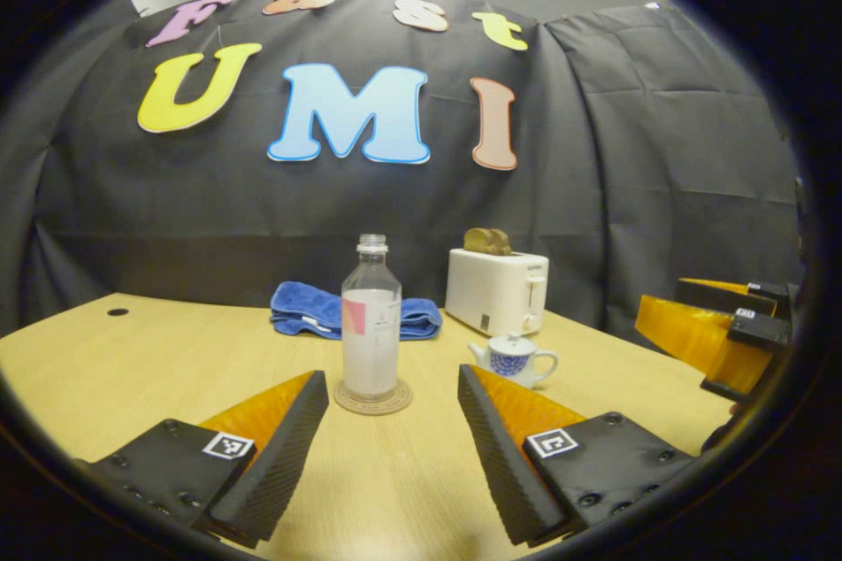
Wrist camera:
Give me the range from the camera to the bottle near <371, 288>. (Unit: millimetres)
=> 266 mm
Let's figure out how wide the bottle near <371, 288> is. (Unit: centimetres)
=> 6 cm
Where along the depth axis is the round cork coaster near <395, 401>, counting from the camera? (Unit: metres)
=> 0.29 m
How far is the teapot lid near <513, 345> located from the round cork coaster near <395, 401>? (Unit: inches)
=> 6 in
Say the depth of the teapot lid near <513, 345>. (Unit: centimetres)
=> 29 cm
